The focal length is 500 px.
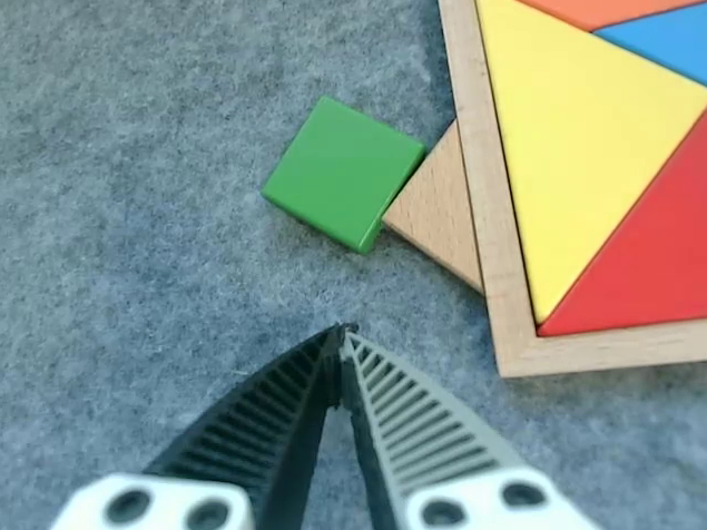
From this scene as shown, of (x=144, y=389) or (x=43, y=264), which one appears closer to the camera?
(x=144, y=389)

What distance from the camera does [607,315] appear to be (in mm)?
120

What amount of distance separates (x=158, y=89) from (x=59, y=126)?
44 mm

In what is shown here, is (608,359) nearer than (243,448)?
No

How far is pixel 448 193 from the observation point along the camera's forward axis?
5.43 inches

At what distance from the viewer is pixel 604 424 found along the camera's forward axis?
0.127 m

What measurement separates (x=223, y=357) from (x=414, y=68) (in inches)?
4.24

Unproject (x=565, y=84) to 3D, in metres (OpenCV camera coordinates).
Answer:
(0.055, -0.047, 0.132)

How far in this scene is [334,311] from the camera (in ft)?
0.493

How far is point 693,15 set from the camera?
12.5 centimetres

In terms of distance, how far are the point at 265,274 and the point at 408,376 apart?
69 mm

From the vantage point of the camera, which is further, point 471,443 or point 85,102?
point 85,102

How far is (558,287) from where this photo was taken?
12.4 cm

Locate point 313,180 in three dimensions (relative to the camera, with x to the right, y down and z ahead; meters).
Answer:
(-0.012, -0.025, 0.147)

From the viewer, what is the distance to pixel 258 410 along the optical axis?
0.100 meters

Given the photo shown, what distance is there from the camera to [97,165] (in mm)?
184

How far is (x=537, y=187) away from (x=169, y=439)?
131 mm

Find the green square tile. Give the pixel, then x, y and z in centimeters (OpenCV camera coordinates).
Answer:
(343, 169), at (-0.3, -2.8, 14.5)
